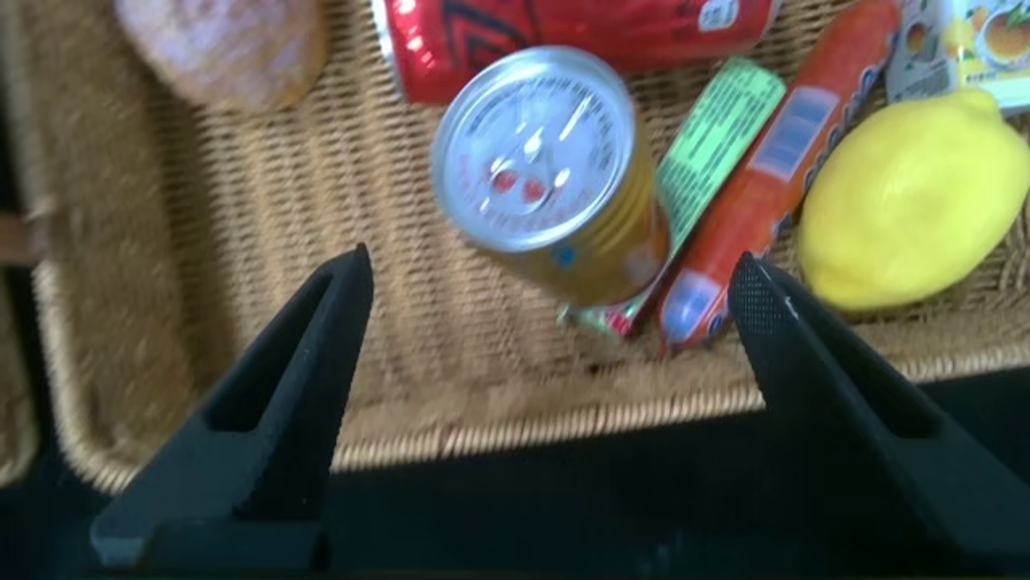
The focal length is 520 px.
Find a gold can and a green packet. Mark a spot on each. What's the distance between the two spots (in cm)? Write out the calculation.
Gold can: pixel (541, 153), depth ≈ 14.7 cm
Green packet: pixel (742, 95), depth ≈ 21.9 cm
Offset across the image ≈ 10.0 cm
Depth offset = 21.9 − 14.7 = 7.2 cm
Total distance = √(offset across the image² + depth offset²) = √(10.0² + 7.2²) = 12.3 cm
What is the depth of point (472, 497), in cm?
25.0
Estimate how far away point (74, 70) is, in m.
0.202
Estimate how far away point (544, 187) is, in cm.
14.4
